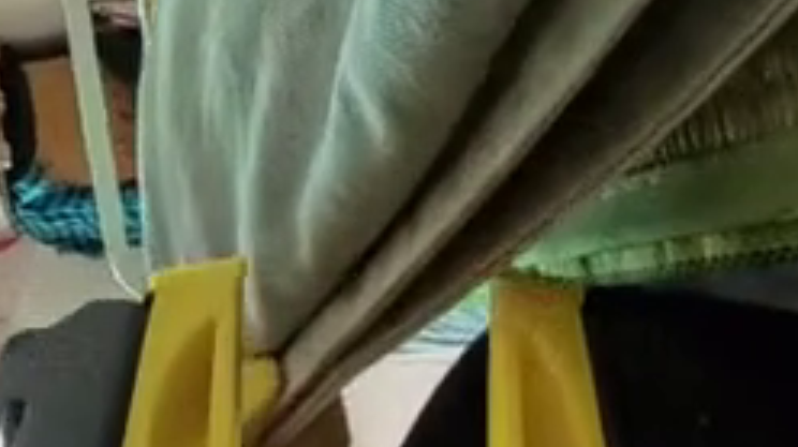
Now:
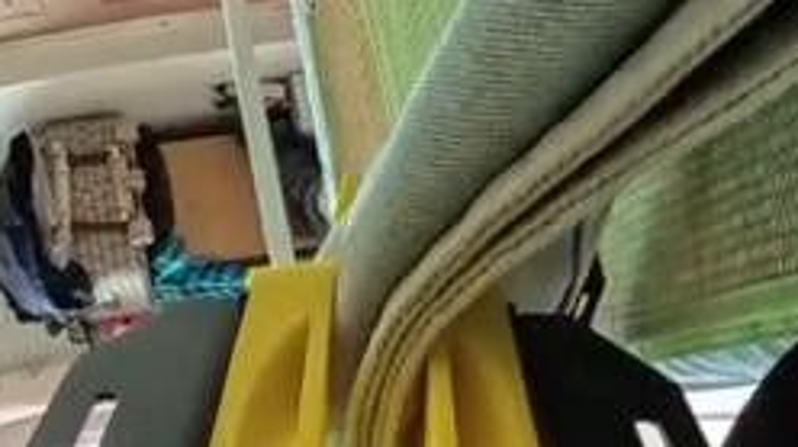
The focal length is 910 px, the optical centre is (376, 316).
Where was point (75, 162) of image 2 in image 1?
out of view
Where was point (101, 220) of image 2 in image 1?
out of view
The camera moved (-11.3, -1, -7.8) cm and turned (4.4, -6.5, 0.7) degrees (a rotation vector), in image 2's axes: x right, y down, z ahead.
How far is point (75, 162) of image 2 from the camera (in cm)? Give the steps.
In image 1: out of view, so can't triangulate
Depth by eye ≈ 321.7 cm
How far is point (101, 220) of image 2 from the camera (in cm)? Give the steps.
In image 1: out of view, so can't triangulate
Depth by eye ≈ 320.5 cm
